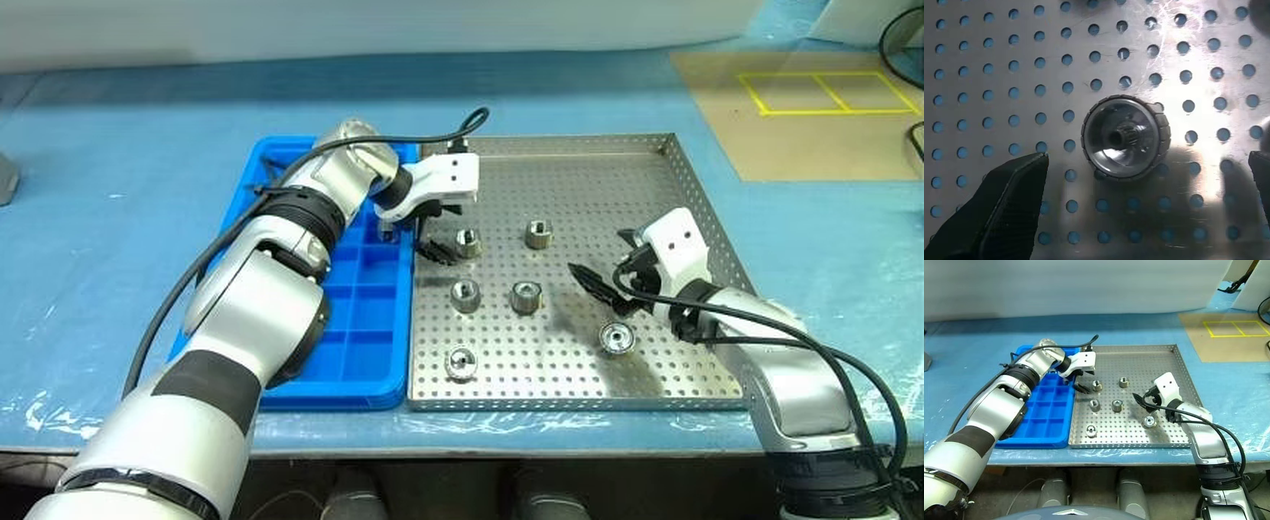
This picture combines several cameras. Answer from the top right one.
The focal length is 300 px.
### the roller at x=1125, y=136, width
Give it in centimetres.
3.6 centimetres

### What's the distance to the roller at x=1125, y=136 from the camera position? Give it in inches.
4.7 inches

